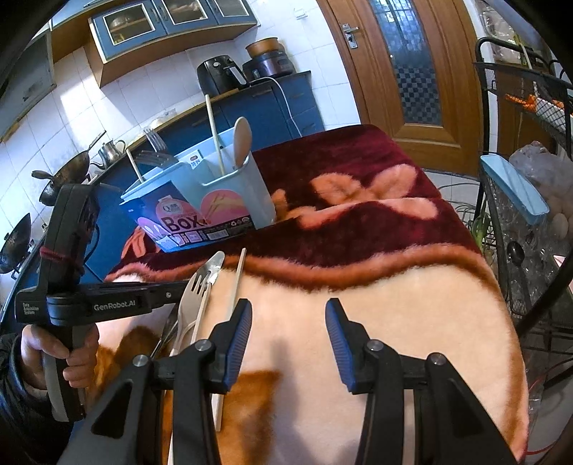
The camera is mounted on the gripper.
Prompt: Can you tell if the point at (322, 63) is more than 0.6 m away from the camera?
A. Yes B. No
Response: A

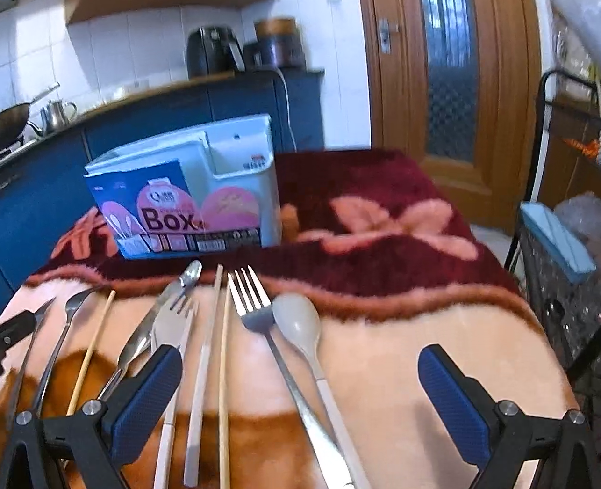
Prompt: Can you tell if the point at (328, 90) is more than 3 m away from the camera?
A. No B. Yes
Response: A

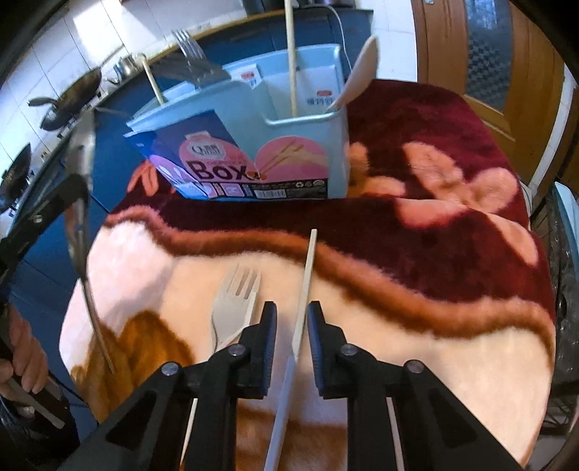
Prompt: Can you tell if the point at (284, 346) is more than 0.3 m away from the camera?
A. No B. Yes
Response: A

